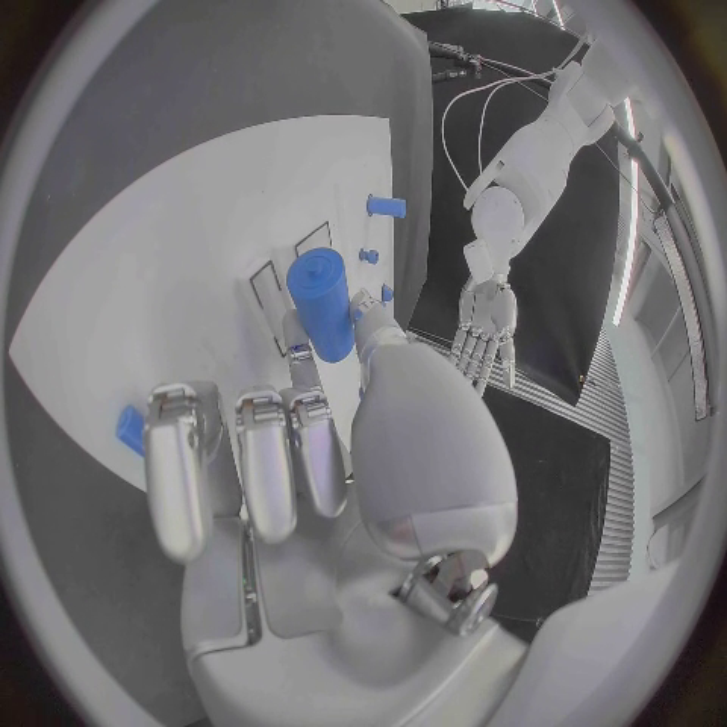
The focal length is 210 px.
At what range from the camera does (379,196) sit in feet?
0.783

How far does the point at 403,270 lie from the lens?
1.450 ft

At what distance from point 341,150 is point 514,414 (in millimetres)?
1081

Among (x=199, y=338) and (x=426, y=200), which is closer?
(x=199, y=338)

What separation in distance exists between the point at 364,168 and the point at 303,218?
114mm

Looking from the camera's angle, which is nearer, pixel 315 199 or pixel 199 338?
pixel 199 338

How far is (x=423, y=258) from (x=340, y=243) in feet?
1.808

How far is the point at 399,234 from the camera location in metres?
0.357

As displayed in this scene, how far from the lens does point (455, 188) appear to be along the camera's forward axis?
1.888 ft

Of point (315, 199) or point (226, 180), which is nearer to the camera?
point (226, 180)

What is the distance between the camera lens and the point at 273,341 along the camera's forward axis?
144 mm

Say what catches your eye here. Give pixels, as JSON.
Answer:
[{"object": "blue cylinder", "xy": [320, 303]}]

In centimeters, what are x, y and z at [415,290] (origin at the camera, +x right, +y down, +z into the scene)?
(18.6, -18.5, 61.9)

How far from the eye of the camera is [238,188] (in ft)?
0.296

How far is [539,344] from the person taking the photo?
760 millimetres

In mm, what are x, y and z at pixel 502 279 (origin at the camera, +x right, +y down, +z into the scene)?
(221, -102, 256)

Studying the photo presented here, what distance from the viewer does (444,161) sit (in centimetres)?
53.9

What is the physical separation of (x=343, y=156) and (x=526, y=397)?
3.695 feet
